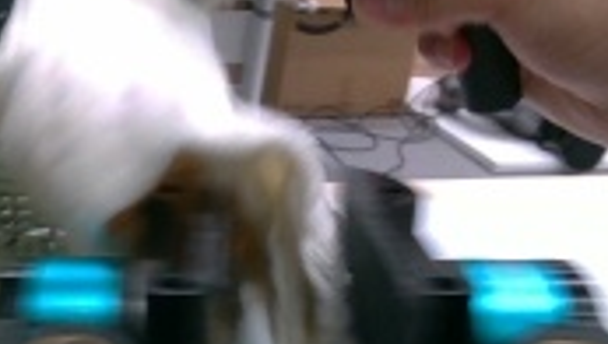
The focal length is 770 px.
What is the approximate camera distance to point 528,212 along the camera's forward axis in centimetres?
64.3

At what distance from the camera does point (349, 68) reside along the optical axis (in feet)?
9.074

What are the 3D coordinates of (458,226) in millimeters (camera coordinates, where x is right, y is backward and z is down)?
(114, -596, 42)

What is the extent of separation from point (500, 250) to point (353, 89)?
227.6 centimetres

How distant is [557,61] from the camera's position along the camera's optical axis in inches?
10.79

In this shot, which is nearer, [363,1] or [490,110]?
[363,1]

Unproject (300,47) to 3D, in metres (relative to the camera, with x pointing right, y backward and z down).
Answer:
(-0.021, -2.636, -0.423)

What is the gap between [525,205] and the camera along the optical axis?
0.652 metres

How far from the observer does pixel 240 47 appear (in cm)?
219.7

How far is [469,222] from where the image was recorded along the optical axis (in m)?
0.604

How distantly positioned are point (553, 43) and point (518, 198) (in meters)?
0.410

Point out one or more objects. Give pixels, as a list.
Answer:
- towel (124, 93)

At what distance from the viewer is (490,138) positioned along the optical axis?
9.204ft

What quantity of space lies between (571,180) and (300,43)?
77.64 inches

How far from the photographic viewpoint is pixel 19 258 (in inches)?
16.96

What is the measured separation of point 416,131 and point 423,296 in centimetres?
278.8
